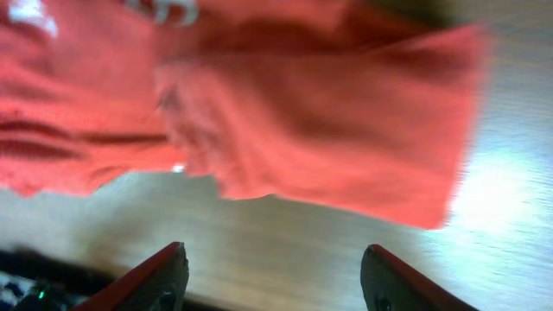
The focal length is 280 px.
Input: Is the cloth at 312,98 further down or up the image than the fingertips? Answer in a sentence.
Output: The cloth at 312,98 is further up in the image.
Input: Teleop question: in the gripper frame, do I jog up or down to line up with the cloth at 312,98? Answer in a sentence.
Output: In the gripper's frame, pointing straight at the cloth at 312,98 requires the gripper to move up.
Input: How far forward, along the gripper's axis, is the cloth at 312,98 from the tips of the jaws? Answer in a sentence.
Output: The cloth at 312,98 lies ahead of the gripper tips, along the gripper axis, by 10.2 centimetres.
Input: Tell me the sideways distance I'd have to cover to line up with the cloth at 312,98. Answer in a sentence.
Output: Measured left/right from the fingertips, the cloth at 312,98 sits 2.3 centimetres right.
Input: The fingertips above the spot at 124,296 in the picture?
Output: Yes.
